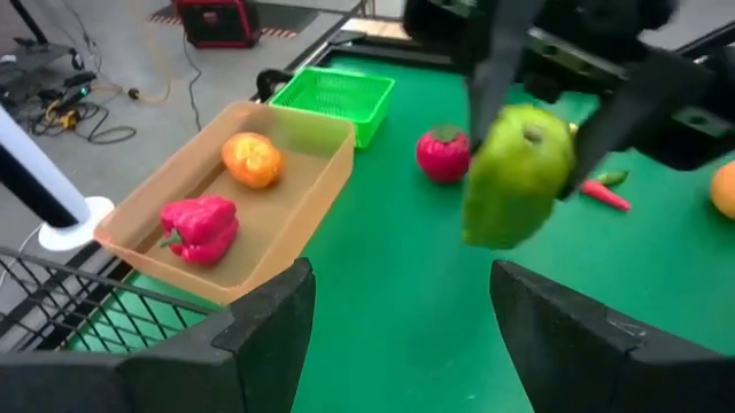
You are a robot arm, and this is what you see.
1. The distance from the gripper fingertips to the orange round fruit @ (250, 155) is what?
approx 37.9 centimeters
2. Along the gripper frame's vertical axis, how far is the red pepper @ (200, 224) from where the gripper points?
You'd move 8.5 centimeters down.
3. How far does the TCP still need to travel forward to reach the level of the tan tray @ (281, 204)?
34.1 centimeters forward.
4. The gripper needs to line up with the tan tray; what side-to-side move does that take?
Just about 12.2 centimeters left.
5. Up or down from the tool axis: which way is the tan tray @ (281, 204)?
You'd move down.
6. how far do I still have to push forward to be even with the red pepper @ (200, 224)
Looks like 24.7 centimeters.
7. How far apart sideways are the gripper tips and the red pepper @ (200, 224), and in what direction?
That's 18.2 centimeters left.
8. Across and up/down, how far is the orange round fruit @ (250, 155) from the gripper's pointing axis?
Go 15.5 centimeters left and 3.5 centimeters down.
